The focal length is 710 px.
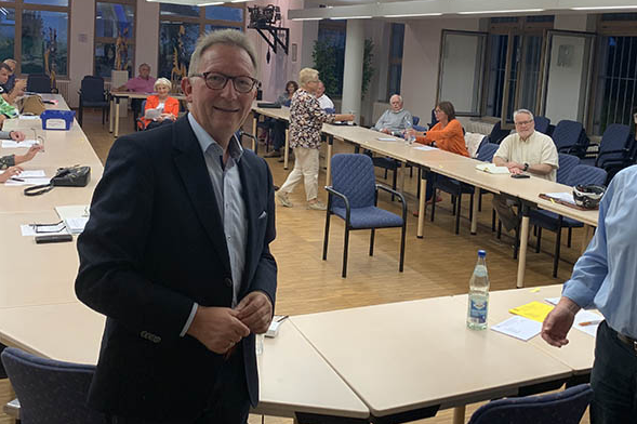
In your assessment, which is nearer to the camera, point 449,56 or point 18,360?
point 18,360

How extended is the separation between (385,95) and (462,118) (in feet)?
13.5

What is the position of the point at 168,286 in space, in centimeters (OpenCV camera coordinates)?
(-36, 18, 173)

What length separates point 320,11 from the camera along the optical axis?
14.9 meters

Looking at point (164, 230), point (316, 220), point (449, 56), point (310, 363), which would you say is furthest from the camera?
point (449, 56)

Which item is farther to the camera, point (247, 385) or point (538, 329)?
point (538, 329)

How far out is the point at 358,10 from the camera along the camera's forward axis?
13647 mm

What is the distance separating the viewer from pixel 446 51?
14925mm

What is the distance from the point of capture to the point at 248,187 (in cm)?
195

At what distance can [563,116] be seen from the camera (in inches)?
500

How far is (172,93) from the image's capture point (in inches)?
674

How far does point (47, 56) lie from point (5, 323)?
16.2 m

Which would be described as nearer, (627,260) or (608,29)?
(627,260)

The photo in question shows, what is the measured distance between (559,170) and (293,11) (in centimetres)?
1021

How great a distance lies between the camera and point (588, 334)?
9.85 ft

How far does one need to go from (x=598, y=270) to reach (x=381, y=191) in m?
7.87

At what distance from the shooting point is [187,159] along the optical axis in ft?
5.75

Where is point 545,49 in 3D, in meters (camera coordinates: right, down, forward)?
(3.94, -2.82, 12.14)

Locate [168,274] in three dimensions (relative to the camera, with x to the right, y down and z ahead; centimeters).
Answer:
(-36, 15, 172)

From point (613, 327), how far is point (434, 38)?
13878 millimetres

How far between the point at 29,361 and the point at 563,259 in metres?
5.94

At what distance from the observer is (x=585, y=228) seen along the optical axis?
18.5 ft

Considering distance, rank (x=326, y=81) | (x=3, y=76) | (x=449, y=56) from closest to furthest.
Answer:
(x=3, y=76) < (x=449, y=56) < (x=326, y=81)
